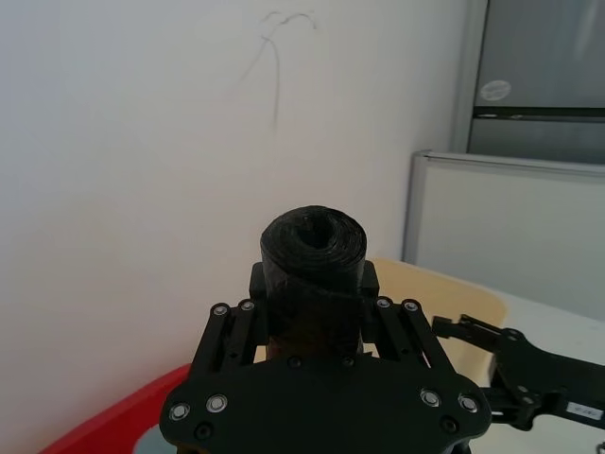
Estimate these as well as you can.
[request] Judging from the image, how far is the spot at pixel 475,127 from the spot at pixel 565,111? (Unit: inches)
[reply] about 7.5 in
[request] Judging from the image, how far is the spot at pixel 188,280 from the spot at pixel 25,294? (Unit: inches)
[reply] about 6.3 in
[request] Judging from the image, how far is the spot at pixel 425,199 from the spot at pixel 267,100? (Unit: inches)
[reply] about 19.6 in
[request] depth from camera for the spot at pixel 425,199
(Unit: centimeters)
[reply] about 81.8 cm
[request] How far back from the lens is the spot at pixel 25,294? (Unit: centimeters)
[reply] about 29.8 cm
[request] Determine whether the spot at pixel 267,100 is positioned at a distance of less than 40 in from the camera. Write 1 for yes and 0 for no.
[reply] 1
